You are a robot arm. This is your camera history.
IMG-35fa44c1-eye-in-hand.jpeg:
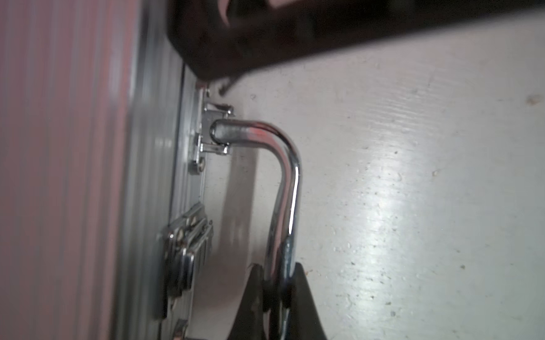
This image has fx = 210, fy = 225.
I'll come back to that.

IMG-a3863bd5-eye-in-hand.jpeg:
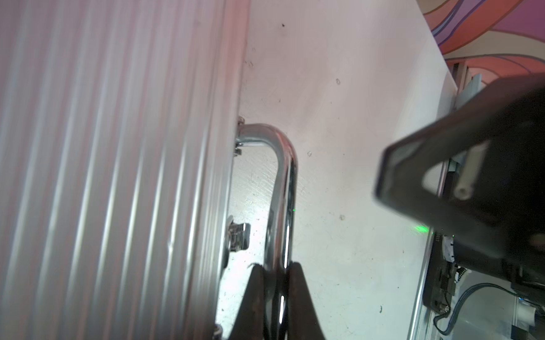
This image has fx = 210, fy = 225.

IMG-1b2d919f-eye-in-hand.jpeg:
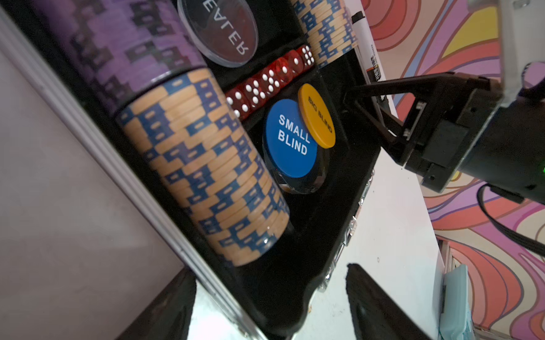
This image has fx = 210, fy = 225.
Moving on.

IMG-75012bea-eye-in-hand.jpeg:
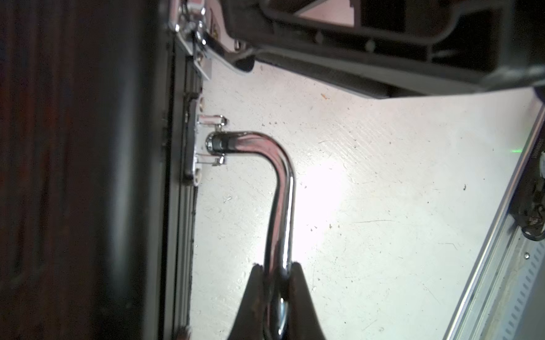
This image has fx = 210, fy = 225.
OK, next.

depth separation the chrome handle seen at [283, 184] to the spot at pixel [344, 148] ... 117 mm
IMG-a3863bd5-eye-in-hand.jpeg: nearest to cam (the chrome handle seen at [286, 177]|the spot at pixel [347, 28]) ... the chrome handle seen at [286, 177]
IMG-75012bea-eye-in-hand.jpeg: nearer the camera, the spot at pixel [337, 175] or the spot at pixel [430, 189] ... the spot at pixel [337, 175]
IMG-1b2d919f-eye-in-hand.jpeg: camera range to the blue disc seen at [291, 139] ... 133 mm
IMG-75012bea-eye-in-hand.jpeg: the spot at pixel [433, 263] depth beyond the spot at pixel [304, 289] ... 184 mm
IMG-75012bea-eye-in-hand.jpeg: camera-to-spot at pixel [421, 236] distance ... 244 mm
